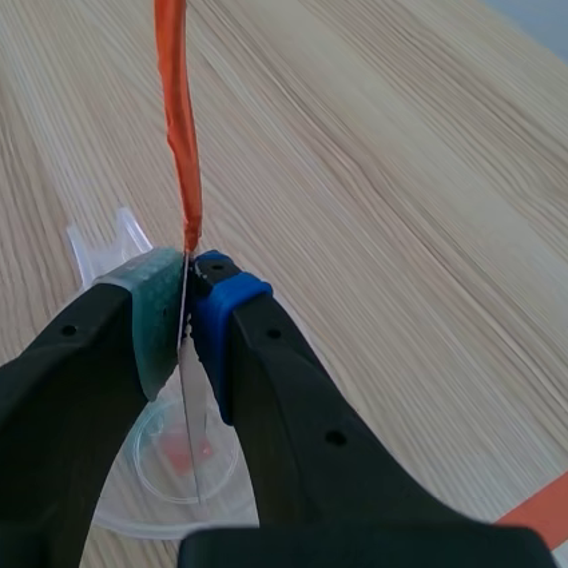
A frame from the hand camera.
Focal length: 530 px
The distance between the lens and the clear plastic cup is 23 cm.
